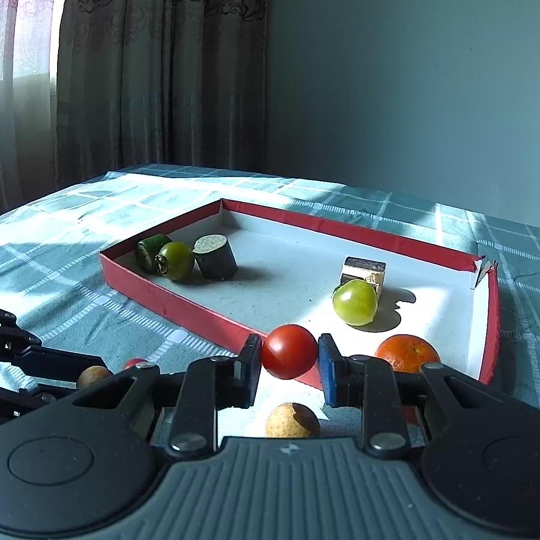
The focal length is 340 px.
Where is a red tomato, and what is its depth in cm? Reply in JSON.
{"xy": [289, 352], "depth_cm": 13.3}
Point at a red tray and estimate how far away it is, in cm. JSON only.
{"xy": [184, 311], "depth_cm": 22.9}
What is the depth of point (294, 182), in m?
0.636
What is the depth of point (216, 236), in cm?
31.0
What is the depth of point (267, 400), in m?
0.191
